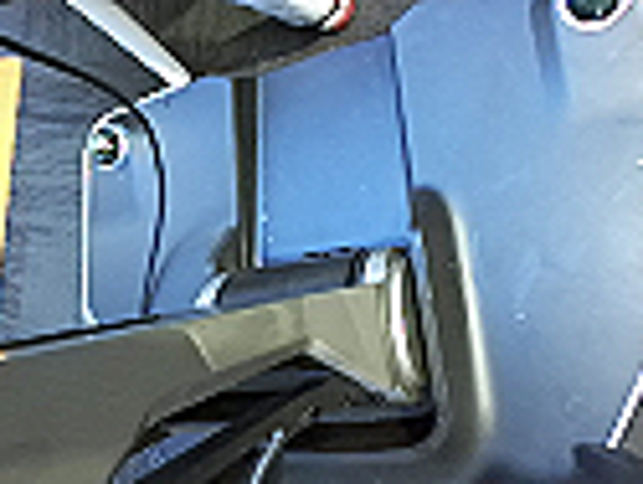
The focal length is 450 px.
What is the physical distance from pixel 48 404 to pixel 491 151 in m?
0.37

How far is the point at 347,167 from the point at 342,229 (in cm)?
6.9

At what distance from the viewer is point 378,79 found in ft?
1.63

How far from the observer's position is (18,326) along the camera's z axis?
1.07 m

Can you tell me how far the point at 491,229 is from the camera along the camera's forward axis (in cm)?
38.5

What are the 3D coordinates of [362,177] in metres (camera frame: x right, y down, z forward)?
(0.044, -0.068, 0.475)

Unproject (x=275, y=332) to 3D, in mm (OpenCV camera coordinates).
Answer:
(-24, 47, 236)

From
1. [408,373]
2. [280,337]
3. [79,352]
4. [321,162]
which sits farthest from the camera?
[321,162]

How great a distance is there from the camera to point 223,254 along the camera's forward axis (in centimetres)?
49.9

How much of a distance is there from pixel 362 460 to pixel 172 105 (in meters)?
0.45

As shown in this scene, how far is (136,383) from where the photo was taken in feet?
0.51

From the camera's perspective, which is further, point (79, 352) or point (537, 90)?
point (537, 90)

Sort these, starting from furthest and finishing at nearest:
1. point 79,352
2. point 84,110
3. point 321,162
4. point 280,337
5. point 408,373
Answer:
point 84,110 → point 321,162 → point 408,373 → point 280,337 → point 79,352

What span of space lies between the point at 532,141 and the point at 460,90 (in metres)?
0.08

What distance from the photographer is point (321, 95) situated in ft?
1.72

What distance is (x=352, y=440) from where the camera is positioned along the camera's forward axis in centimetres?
41.2

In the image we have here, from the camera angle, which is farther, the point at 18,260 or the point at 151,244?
the point at 18,260

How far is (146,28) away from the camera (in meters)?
0.92

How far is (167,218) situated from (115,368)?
412 millimetres

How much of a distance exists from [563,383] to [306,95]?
1.323ft

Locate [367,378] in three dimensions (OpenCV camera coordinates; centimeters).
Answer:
(3.2, 9.4, 30.6)

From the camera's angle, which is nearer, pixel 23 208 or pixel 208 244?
pixel 208 244

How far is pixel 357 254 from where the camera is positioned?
37.0 centimetres
